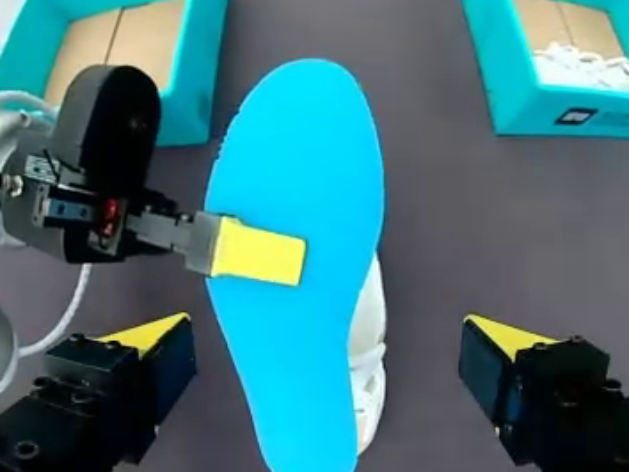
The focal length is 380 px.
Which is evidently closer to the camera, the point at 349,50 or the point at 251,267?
the point at 251,267

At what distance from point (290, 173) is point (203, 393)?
1.280ft

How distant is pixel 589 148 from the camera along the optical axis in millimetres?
466

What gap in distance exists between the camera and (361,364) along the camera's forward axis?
0.967 ft

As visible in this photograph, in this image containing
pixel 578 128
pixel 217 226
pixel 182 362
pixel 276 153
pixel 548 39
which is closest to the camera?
pixel 182 362

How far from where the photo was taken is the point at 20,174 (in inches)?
5.94

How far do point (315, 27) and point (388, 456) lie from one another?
631 mm

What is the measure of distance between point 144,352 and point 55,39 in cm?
74.4

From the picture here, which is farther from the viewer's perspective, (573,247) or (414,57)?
(414,57)

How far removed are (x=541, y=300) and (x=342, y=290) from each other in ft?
1.334

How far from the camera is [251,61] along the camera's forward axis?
0.512 metres

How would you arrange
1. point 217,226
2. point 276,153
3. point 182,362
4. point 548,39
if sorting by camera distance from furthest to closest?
point 548,39 → point 276,153 → point 217,226 → point 182,362

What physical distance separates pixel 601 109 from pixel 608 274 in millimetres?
248

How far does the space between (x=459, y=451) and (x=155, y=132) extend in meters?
0.509

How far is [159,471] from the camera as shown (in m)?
0.436

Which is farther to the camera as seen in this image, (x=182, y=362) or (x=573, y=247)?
(x=573, y=247)

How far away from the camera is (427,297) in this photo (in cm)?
45.5

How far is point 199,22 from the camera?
414 millimetres

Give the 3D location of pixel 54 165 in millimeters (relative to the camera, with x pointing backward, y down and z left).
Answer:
(-150, -30, 129)

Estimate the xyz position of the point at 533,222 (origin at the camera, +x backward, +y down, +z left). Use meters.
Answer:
(-0.458, -0.010, -0.305)

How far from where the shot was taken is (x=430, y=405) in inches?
17.12

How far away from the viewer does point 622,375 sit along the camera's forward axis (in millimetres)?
414

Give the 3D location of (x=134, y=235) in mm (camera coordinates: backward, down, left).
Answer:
(-167, 2, 87)
